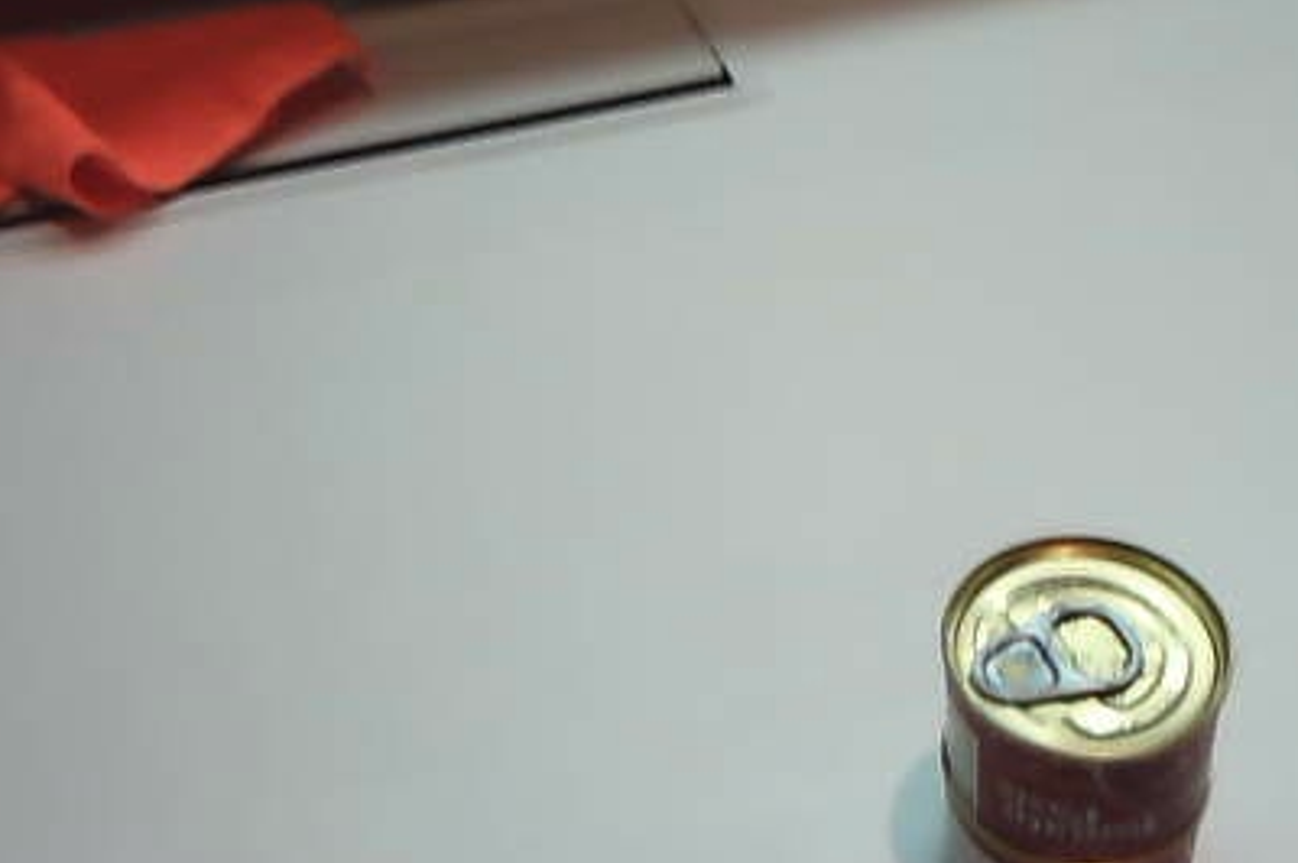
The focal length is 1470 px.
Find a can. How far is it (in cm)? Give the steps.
Location: (1082, 644)
Edges: (942, 754), (1212, 754)
Apparent size = 1212 − 942 = 270 px
Physical size ≈ 5.0 cm
Depth = focal length × physical size ÷ apparent size = 1470 × 5.0 ÷ 270 = 27.2 cm
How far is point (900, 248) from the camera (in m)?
0.520
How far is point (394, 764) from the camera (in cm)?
35.6
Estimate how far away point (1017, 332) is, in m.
0.479
